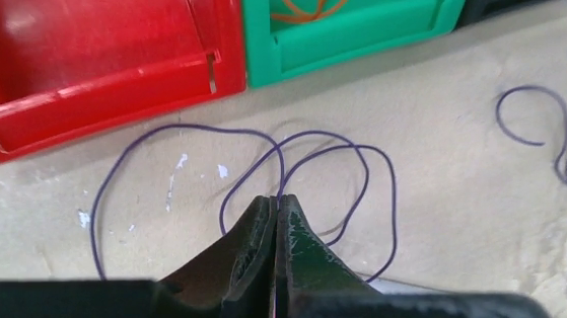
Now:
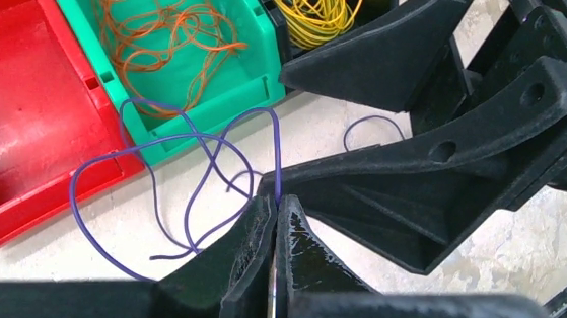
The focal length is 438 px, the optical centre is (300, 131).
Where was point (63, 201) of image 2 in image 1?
[117, 112]
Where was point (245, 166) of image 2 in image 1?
[365, 116]
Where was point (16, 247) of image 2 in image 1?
[33, 162]
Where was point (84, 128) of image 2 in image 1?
[159, 9]
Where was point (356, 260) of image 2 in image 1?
[473, 271]
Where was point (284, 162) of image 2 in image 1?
[414, 123]
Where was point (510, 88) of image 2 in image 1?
out of view
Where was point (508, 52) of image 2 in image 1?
out of view
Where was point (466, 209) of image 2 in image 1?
moved
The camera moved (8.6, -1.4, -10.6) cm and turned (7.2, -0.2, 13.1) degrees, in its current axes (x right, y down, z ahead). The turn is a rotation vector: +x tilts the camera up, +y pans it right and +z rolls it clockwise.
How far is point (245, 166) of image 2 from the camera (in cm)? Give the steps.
Match in image 1: (365, 116)
Lens distortion: small
Corrected for the turn = (365, 116) rotated by (-7.2, 0.2, -13.1) degrees = (368, 156)
Parallax in x = 368 - 245 = 123 px
Pixels from centre = 368 - 300 = 68 px
Depth = (focal length * move right - pixels from centre * move ahead) / parallax = (438 * 8.6 - 68 * (-10.6)) / 123 = (3766.8 - (-720.8)) / 123 = 4487.6 / 123 = 36.5 cm
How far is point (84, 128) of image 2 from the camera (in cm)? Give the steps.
Match in image 1: (159, 9)
Lens distortion: small
Corrected for the turn = (159, 9) rotated by (-7.2, 0.2, -13.1) degrees = (146, 100)
Parallax in x = 146 - 84 = 62 px
Pixels from centre = 146 - 300 = -154 px
Depth = (focal length * move right - pixels from centre * move ahead) / parallax = (438 * 8.6 - (-154) * (-10.6)) / 62 = (3766.8 - 1632.4) / 62 = 2134.4 / 62 = 34.4 cm
